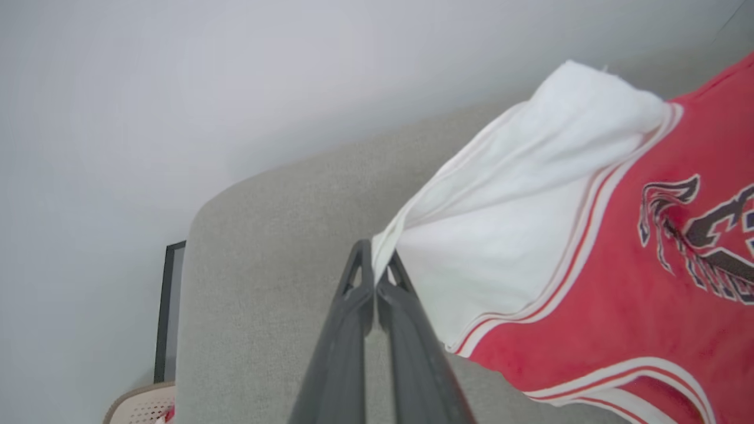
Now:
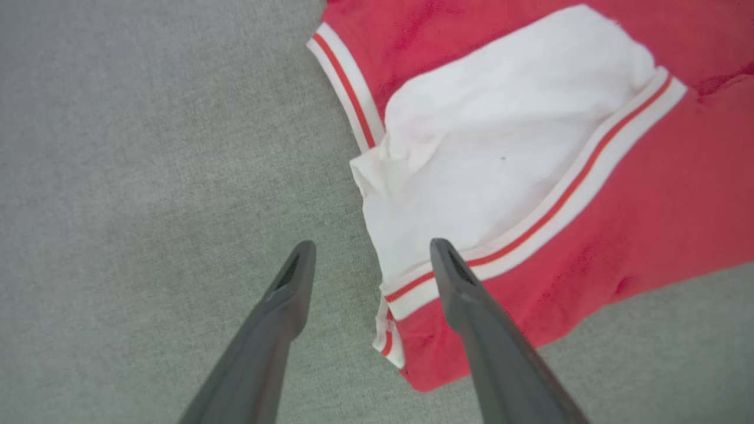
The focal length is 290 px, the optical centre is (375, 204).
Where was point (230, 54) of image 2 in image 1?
[392, 217]
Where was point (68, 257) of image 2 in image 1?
[292, 316]
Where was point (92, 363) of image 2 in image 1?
[294, 383]
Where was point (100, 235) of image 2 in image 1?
[313, 305]
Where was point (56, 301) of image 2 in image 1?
[279, 341]
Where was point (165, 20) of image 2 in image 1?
[359, 197]
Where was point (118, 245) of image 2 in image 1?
[323, 312]
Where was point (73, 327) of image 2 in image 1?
[287, 358]
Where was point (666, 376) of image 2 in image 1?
out of view
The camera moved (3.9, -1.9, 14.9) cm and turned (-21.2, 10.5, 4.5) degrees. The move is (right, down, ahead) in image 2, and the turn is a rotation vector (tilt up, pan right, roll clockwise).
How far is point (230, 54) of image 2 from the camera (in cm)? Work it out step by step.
Match in image 1: (392, 217)
Lens distortion: small
Without the rotation = (392, 217) rotated by (21.2, -10.5, -4.5) degrees = (334, 106)
Shift in x = 334 - 230 = 104 px
Pixels from centre = 334 - 375 = -41 px
Depth = (focal length * move right - pixels from centre * move ahead) / shift = (290 * 3.9 - (-41) * 14.9) / 104 = (1131 - (-610.9)) / 104 = 1741.9 / 104 = 16.7 cm
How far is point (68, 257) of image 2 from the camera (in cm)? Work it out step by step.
Match in image 1: (292, 316)
Lens distortion: too large to triangulate
Depth ~ 16.0 cm
